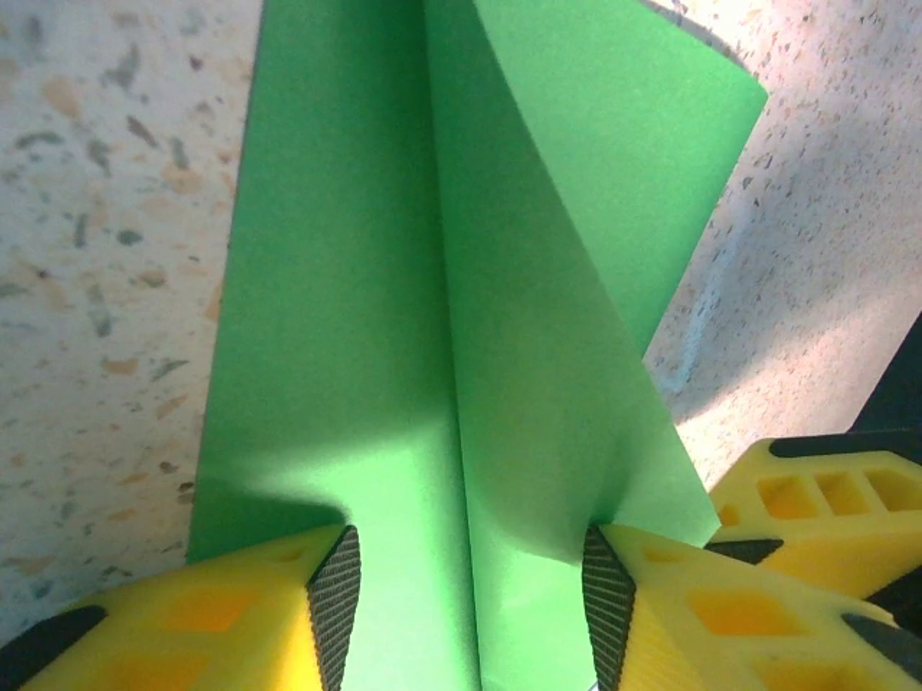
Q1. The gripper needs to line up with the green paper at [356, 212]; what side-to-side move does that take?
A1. Left by 1.4cm

